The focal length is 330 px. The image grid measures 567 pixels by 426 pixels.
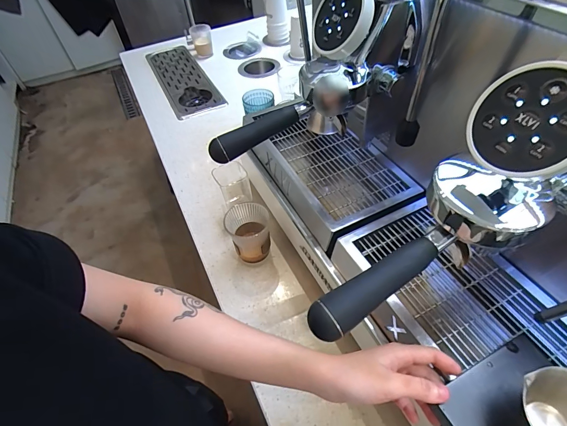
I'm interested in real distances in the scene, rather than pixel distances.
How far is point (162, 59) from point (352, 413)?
1288 mm

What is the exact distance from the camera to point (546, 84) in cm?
22.1

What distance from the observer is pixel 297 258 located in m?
0.644

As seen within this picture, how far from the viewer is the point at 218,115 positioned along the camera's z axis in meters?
0.985

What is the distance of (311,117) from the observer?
2.038 feet

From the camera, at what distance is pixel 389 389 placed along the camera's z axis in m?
0.297

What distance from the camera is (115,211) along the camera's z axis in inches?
72.41

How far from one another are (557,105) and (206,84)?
1055 millimetres

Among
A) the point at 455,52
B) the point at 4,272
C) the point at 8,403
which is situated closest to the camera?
the point at 8,403

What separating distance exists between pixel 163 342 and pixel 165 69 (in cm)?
110.9

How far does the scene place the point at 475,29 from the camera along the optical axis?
0.430 meters

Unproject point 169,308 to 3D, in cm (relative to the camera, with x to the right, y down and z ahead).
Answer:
(-12.0, 10.0, 34.3)

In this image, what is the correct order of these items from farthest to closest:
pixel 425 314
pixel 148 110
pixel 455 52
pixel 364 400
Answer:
1. pixel 148 110
2. pixel 455 52
3. pixel 425 314
4. pixel 364 400

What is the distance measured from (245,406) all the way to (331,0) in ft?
4.237

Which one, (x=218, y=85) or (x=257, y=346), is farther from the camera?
(x=218, y=85)

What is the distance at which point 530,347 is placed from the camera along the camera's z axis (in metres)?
0.335

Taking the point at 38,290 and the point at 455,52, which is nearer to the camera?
the point at 38,290

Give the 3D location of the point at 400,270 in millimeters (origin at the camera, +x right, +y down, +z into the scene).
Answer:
(100, 49, 277)

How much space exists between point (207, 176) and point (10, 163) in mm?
1888

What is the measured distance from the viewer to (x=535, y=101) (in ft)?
0.740

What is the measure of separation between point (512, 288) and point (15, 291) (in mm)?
493

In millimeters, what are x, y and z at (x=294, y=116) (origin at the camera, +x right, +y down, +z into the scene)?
(14, -129, 435)

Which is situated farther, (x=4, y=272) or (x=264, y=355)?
(x=264, y=355)
